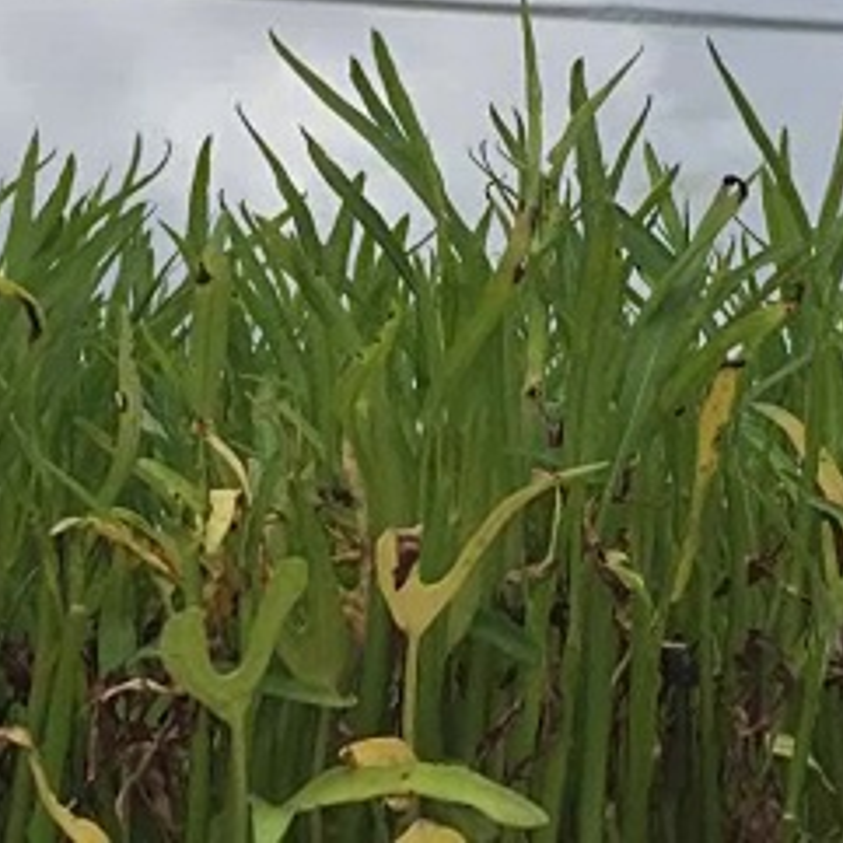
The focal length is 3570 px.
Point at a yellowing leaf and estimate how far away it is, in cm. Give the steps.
Location: (704, 466)
Edge pixels: (669, 606), (729, 362)
Apparent size = sqrt((729 - 669)**2 + (606 - 362)**2) = 251 px
Physical size ~ 8.8 cm
Depth = focal length * physical size / apparent size = 3570 * 8.8 / 251 = 125.2 cm
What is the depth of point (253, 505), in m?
1.259
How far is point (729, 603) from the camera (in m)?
1.274
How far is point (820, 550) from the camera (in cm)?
127.5
